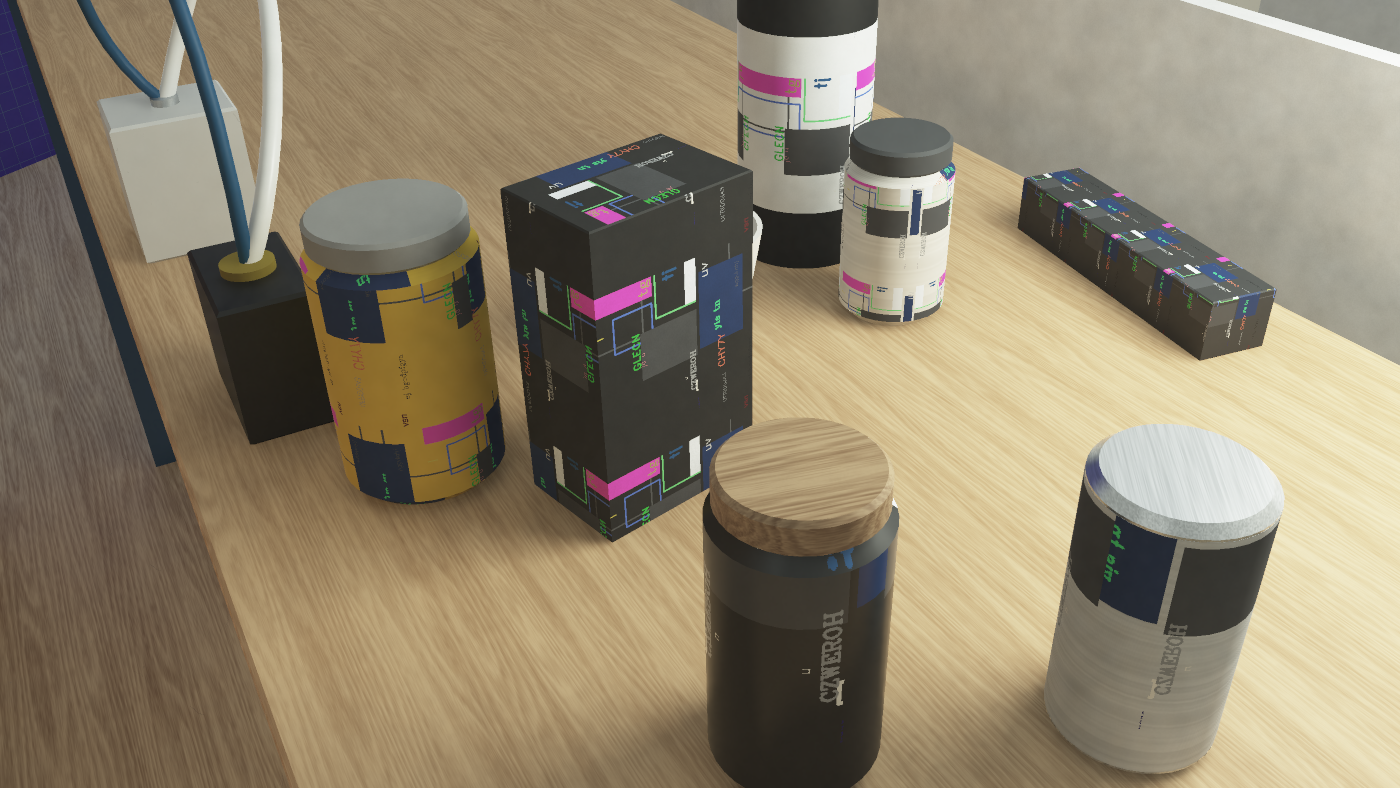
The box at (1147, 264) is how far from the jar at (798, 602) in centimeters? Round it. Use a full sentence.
Measured in 3D, the distance from the jar at (798, 602) to the box at (1147, 264) is 44 centimetres.

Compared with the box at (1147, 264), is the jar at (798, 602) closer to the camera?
Yes.

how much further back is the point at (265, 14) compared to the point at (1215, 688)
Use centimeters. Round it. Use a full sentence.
Along the viewing axis, the point at (265, 14) lies beyond the point at (1215, 688) by 24 centimetres.

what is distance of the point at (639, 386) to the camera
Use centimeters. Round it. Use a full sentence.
Seen from the camera, the point at (639, 386) lies at a depth of 57 centimetres.

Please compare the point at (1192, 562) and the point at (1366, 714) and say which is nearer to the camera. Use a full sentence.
Between the point at (1192, 562) and the point at (1366, 714), the one more in the foreground is the point at (1192, 562).

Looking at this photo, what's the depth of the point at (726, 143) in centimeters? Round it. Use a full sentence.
In camera coordinates, the point at (726, 143) has a depth of 102 centimetres.

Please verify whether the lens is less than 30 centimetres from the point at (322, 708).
No.

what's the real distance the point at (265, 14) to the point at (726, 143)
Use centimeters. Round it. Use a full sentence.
From the point at (265, 14) to the point at (726, 143) it is 42 centimetres.

